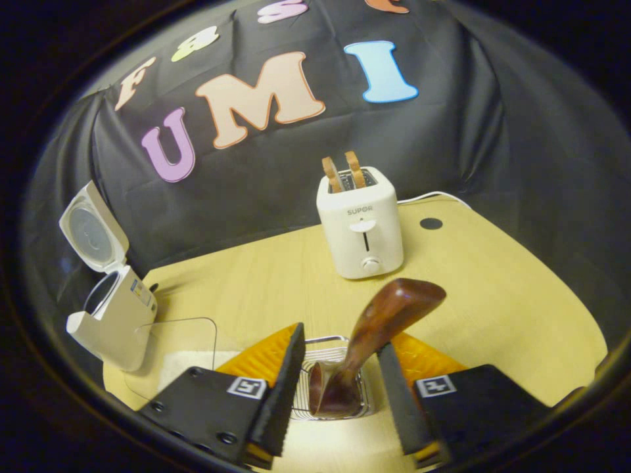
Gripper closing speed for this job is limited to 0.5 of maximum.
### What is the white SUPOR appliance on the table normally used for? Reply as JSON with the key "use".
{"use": "toasting bread"}

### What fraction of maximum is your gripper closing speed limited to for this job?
The gripper closing speed is limited to 0.5 of maximum.

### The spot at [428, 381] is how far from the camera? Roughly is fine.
6 cm

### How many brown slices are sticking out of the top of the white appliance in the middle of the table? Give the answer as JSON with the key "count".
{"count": 2}

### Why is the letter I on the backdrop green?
It isn't green; it's blue.

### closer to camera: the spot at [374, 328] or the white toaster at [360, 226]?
The spot at [374, 328]

